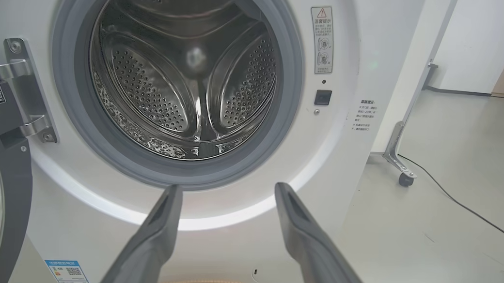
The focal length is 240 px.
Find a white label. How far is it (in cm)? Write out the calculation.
Position in the image: (320, 12)
Opposite edges: (321, 7), (325, 73)
Apparent span = √((325 - 321)² + (73 - 7)²) = 66 px
Physical span ≈ 7.4 cm
Distance = focal length · physical span / apparent span = 240 · 7.4 / 66 = 26.9 cm
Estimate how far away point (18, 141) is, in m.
0.29
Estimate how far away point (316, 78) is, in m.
0.30
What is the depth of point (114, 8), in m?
0.29
